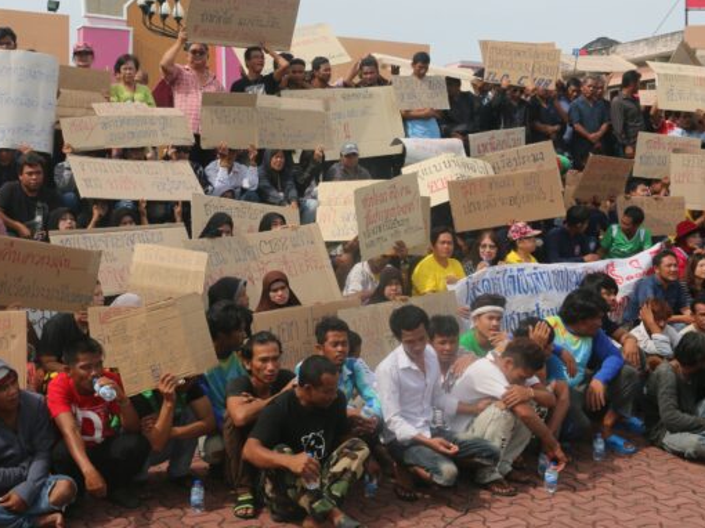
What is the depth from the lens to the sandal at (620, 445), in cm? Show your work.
Edges: (603, 438), (636, 451)
Actual span across the line of sight ≈ 24.9 cm
Apparent span = √((636 − 603)² + (451 − 438)²) = 35 px
Focal length ≈ 1030 px
Depth = focal length × actual span / apparent span = 1030 × 24.9 / 35 = 732.8 cm
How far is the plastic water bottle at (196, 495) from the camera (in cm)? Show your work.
Edges: (197, 478), (197, 512)
Actual span across the line of sight ≈ 19.2 cm
Apparent span = 512 − 478 = 34 px
Depth = focal length × actual span / apparent span = 1030 × 19.2 / 34 = 581.6 cm
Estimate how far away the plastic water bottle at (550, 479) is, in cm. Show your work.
Edges: (552, 462), (550, 493)
Actual span across the line of sight ≈ 19.8 cm
Apparent span = √((552 − 550)² + (493 − 462)²) = 31 px
Depth = focal length × actual span / apparent span = 1030 × 19.8 / 31 = 657.9 cm
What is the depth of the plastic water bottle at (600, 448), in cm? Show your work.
Edges: (599, 432), (599, 460)
Actual span across the line of sight ≈ 19.4 cm
Apparent span = 460 − 432 = 28 px
Depth = focal length × actual span / apparent span = 1030 × 19.4 / 28 = 713.6 cm
